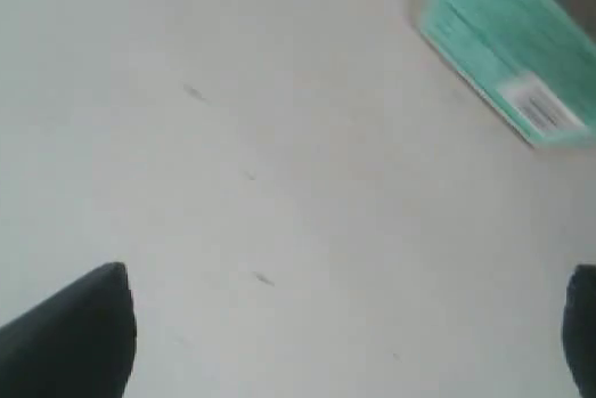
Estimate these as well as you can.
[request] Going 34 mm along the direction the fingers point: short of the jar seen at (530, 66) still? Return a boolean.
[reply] true
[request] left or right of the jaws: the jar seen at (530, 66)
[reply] right
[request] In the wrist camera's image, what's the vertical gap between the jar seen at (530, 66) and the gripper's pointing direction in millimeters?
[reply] up: 38 mm
